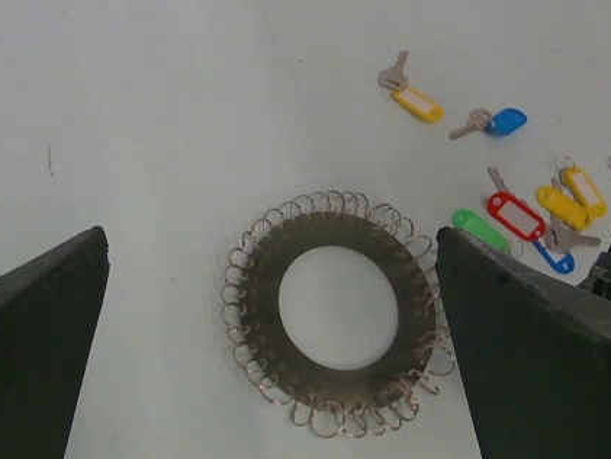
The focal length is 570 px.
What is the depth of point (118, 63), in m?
0.44
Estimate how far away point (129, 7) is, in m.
0.47
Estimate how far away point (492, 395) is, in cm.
11.4
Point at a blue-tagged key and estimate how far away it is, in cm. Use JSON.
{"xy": [508, 121], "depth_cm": 49.0}
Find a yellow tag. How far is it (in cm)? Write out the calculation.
Location: (411, 99)
Edges: (398, 90), (439, 118)
Apparent size = √((439 - 398)² + (118 - 90)²) = 50 px
True size ≈ 4.2 cm
Depth = focal length × true size / apparent size = 570 × 4.2 / 50 = 47.9 cm
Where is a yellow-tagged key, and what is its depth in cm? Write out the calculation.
Location: (556, 202)
Edges: (537, 189), (590, 225)
Apparent size = √((590 - 537)² + (225 - 189)²) = 64 px
True size ≈ 5.0 cm
Depth = focal length × true size / apparent size = 570 × 5.0 / 64 = 44.5 cm
